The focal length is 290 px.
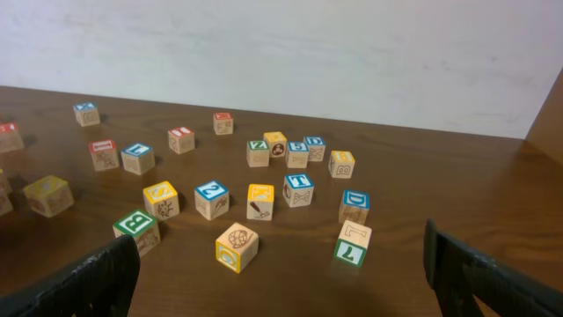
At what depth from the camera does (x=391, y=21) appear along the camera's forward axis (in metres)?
0.523

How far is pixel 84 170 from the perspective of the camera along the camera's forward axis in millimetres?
387

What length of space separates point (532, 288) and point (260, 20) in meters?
0.550

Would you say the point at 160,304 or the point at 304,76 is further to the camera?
the point at 304,76

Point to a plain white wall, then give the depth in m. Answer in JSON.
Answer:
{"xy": [353, 53], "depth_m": 0.552}

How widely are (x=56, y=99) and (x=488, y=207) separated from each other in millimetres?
787

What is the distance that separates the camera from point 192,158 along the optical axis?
0.436 m

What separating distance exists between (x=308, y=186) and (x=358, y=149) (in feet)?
0.652

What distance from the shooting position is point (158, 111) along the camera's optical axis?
0.570 metres

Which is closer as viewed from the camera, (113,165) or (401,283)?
(401,283)

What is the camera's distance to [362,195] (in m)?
0.350

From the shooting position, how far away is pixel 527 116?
2.012 ft

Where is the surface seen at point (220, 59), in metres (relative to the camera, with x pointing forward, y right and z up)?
(0.563, -0.116, 0.193)

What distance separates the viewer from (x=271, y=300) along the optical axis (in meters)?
0.256

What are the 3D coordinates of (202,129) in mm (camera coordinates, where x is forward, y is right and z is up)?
(522, -139, 52)

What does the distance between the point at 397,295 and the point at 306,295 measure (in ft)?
0.291

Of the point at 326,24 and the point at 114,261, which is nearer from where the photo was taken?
the point at 114,261

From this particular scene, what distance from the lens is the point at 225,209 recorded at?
34.1 centimetres
